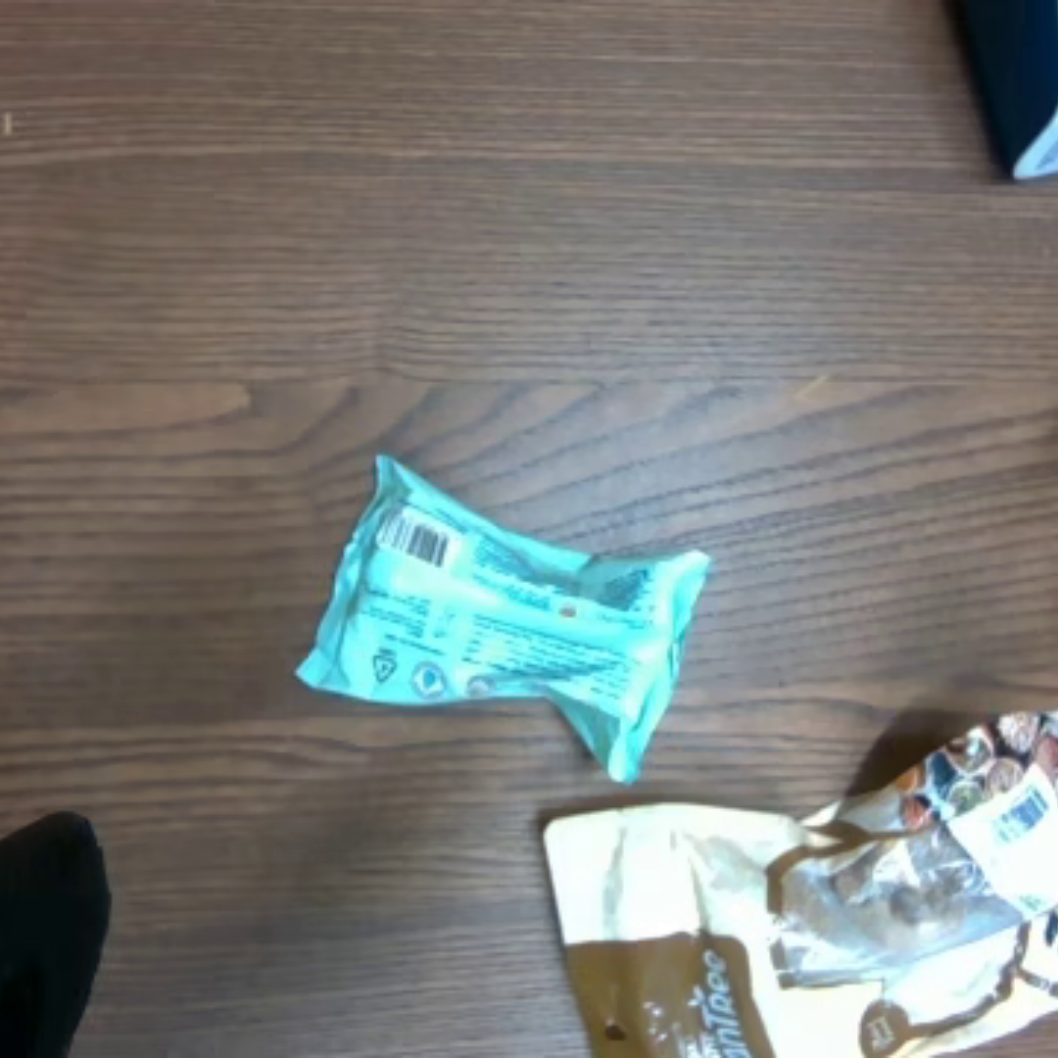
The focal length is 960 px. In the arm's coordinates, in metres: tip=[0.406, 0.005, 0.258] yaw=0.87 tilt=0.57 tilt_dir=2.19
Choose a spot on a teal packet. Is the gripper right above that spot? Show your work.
Teal packet: at (477, 612)
Spot straight below the gripper: (481, 695)
Error right in the image: about -0.001 m
Error up in the image: about 0.028 m
Image right, in the arm's axes = (cos(yaw), sin(yaw)) = (cos(0.87), sin(0.87)) = (0.645, 0.764)
Image up, in the arm's axes = (-sin(yaw), cos(yaw)) = (-0.764, 0.645)
Move = error right * image right + error up * image up = -0.001 * (0.645, 0.764) + 0.028 * (-0.764, 0.645) = (-0.022, 0.017) m
Goal = tip + move = (0.406, 0.005) + (-0.022, 0.017) = (0.384, 0.022) m
Distance to move = sqrt((-0.022)^2 + 0.017^2) = 0.028 m
Lined up (within 0.02 m)? 0.028 >= 0.02, so no
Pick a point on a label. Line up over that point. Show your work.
Label: at (1012, 833)
Spot straight below the gripper: (481, 695)
Error right in the image: about 0.202 m
Error up in the image: about -0.053 m
Image right, in the arm's axes = (cos(yaw), sin(yaw)) = (cos(0.87), sin(0.87)) = (0.645, 0.764)
Image up, in the arm's axes = (-sin(yaw), cos(yaw)) = (-0.764, 0.645)
Move = error right * image right + error up * image up = 0.202 * (0.645, 0.764) + (-0.053) * (-0.764, 0.645) = (0.171, 0.120) m
Goal = tip + move = (0.406, 0.005) + (0.171, 0.120) = (0.577, 0.125) m
Distance to move = sqrt(0.171^2 + 0.120^2) = 0.209 m
Lined up before the move (within 0.02 m)? 0.209 >= 0.02, so no
